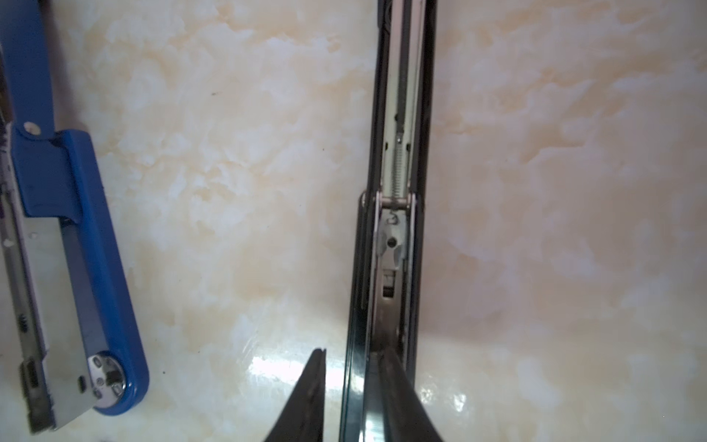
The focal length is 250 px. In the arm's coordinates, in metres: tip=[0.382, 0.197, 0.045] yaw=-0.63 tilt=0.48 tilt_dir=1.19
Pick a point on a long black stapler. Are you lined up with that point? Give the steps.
Long black stapler: at (394, 245)
Where the gripper would land: (352, 348)
Gap right in the image ≈ 0.018 m
Gap up in the image ≈ 0.042 m
Image right, in the arm's axes = (cos(yaw), sin(yaw)) = (cos(-0.63), sin(-0.63)) = (0.808, -0.589)
Image up, in the arm's axes = (-sin(yaw), cos(yaw)) = (0.589, 0.808)
Move = gap right * image right + gap up * image up = 0.018 * (0.808, -0.589) + 0.042 * (0.589, 0.808) = (0.039, 0.023) m
Target = tip + move = (0.382, 0.197) + (0.039, 0.023) = (0.421, 0.220) m
Distance to move = sqrt(0.039^2 + 0.023^2) = 0.045 m
Lined up (within 0.02 m)? 0.045 >= 0.02, so no
